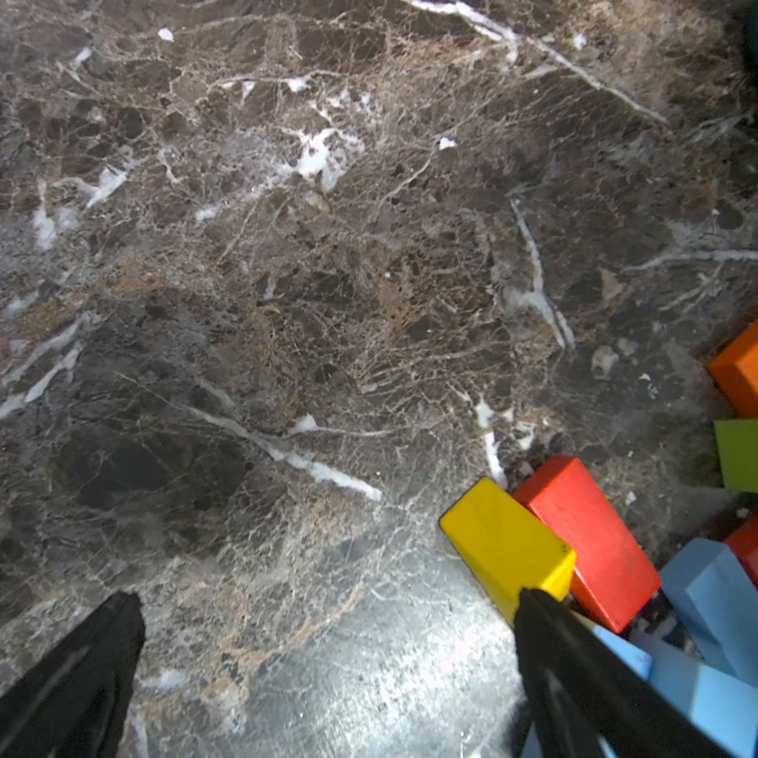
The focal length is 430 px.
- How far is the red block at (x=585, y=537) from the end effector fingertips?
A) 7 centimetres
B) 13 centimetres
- B
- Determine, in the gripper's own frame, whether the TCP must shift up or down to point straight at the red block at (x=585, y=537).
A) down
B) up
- A
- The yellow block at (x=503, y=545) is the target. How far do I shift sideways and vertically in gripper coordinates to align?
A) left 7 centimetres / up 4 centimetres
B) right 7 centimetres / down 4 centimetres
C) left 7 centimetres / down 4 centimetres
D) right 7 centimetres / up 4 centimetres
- B
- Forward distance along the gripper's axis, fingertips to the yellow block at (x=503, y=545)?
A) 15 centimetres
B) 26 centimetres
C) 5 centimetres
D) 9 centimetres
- C
